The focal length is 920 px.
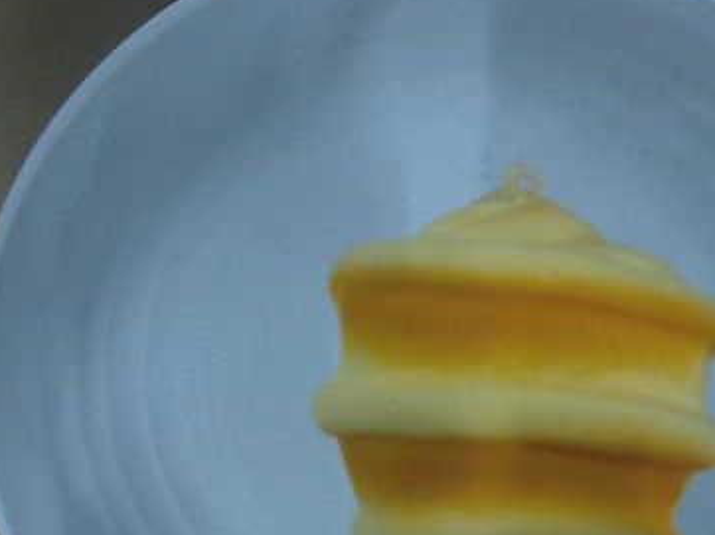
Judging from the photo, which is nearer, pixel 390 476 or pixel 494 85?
pixel 390 476

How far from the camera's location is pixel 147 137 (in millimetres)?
190

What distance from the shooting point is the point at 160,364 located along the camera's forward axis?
21.5cm

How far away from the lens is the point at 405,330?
0.407 ft

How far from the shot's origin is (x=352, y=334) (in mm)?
131

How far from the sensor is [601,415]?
0.392 feet

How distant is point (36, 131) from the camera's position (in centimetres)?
21.1

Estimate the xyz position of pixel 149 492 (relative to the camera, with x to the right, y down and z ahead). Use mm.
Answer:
(-49, 53, 220)

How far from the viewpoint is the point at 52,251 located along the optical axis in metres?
0.196

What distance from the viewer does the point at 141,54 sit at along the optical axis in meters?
0.175

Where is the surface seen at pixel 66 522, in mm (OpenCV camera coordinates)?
(-65, 57, 212)

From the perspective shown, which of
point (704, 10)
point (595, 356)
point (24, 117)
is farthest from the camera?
point (24, 117)

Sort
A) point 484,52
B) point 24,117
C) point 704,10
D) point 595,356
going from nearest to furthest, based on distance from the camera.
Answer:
1. point 595,356
2. point 704,10
3. point 484,52
4. point 24,117

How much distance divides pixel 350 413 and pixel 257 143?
8.8 centimetres

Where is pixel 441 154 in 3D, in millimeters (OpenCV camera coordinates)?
(18, -24, 195)

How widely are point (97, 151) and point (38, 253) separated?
2.6cm

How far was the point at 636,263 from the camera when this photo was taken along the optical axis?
0.421 ft

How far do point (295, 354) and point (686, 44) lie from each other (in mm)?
106

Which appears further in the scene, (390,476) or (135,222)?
(135,222)

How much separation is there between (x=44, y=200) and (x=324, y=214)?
0.185 feet

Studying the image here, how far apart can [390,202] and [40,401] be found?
88 millimetres

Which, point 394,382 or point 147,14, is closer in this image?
point 394,382
